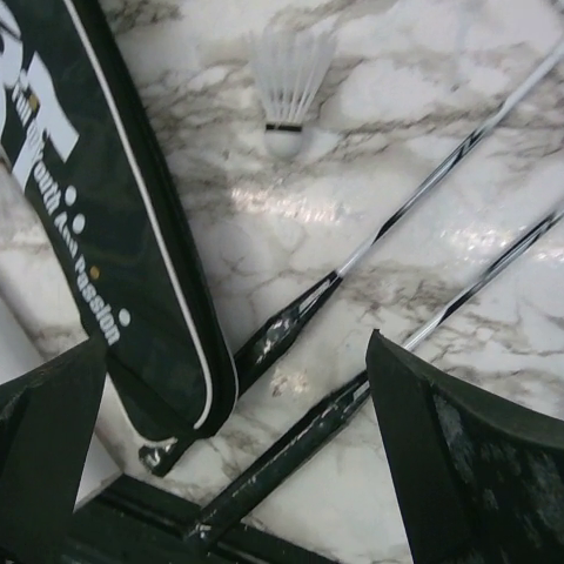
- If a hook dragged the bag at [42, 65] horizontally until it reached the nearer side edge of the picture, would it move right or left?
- left
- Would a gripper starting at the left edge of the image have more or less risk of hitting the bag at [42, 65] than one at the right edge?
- more
